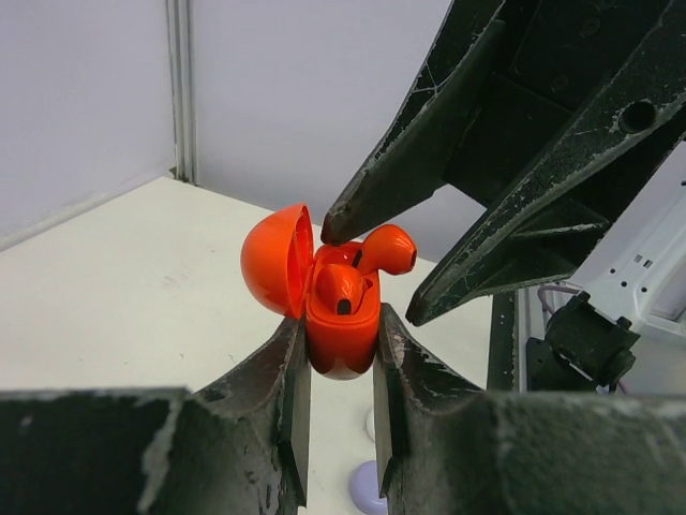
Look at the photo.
extra depth of point [461, 172] over point [465, 292]	5 centimeters
closer to viewer point [308, 241] vs point [658, 305]	Point [308, 241]
point [308, 241] → point [647, 149] length	11 centimeters
proximity winner point [647, 149] vs point [491, 94]	Point [647, 149]
